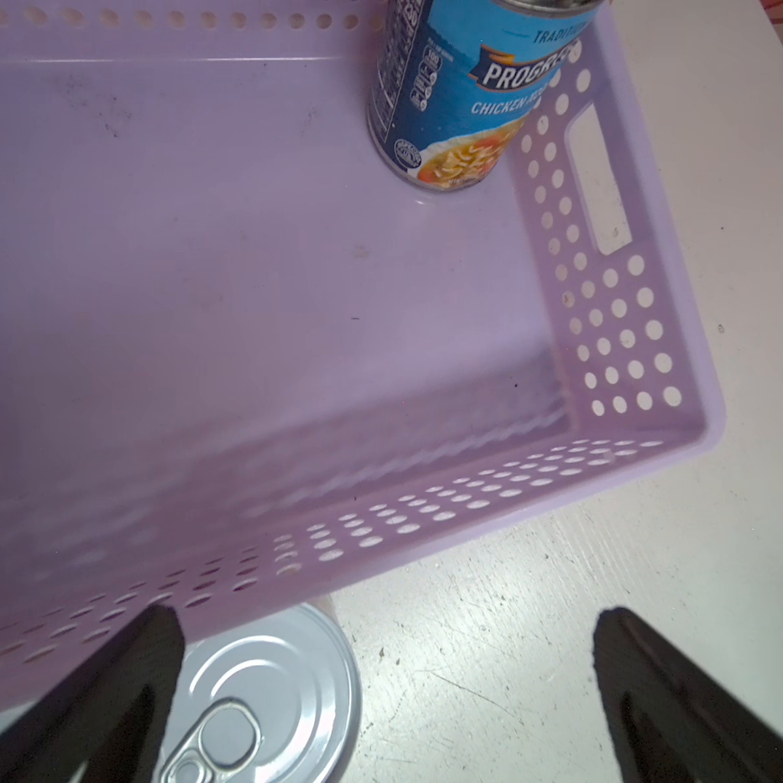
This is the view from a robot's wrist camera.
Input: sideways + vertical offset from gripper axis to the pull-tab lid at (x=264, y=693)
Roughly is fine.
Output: Left 4 centimetres / down 7 centimetres.
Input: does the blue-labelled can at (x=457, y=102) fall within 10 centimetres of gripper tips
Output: No.
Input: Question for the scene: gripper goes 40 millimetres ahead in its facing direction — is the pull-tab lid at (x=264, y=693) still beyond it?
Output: No.
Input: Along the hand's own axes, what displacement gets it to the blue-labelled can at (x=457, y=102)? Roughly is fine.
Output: Right 3 centimetres / up 10 centimetres / forward 16 centimetres.
